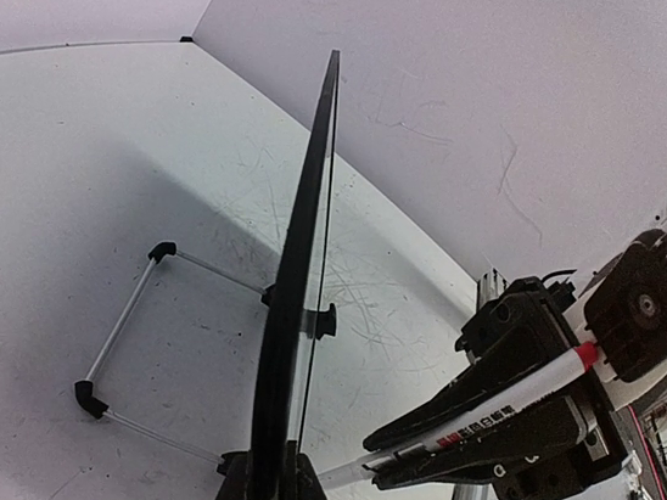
<question>Determine the axial distance between the fingertips and the marker. Answer in millimetres.</question>
<answer>30</answer>
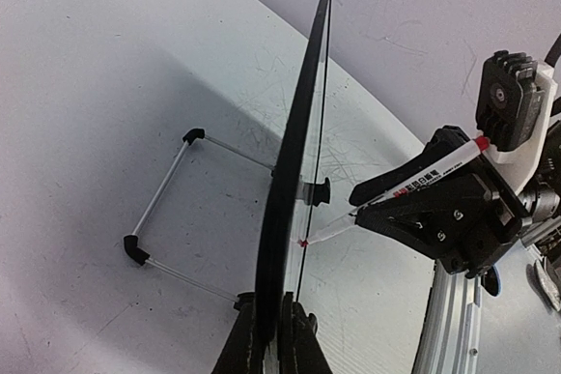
<question>Determine the axial distance between the fingertips and the red cap located at <483, 143>. Answer in millimetres.</question>
<answer>87</answer>
